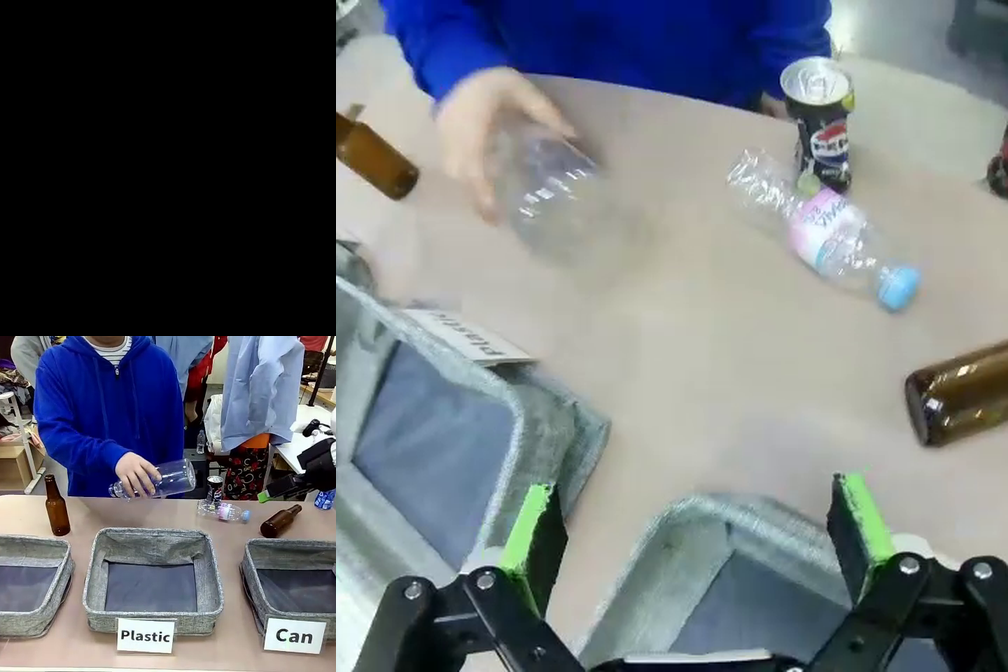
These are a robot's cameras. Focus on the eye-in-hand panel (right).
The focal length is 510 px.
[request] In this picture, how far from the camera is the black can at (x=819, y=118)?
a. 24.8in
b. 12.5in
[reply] b
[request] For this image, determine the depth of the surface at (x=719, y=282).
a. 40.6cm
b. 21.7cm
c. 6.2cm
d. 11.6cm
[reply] a
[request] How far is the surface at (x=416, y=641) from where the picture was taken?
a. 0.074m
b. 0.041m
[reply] a
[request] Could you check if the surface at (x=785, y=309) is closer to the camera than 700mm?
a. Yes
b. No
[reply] a
